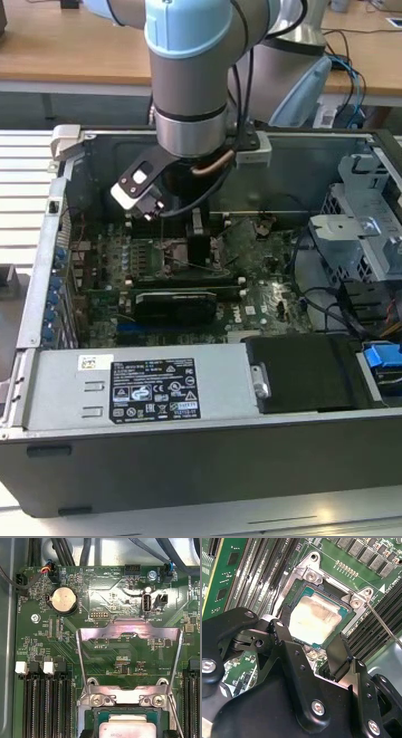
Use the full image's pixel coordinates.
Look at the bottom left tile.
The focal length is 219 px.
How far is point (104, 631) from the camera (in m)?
0.173
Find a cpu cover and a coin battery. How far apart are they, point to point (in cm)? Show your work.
Cpu cover: pixel (128, 631), depth ≈ 17.1 cm
Coin battery: pixel (64, 600), depth ≈ 17.2 cm
Difference across the image ≈ 5.7 cm
Depth difference = 17.2 - 17.1 = 0.1 cm
Straight-line distance = √(difference across the image² + depth difference²) = √(5.7² + 0.1²) = 5.7 cm
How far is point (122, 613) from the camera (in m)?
0.176
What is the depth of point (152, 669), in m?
0.172
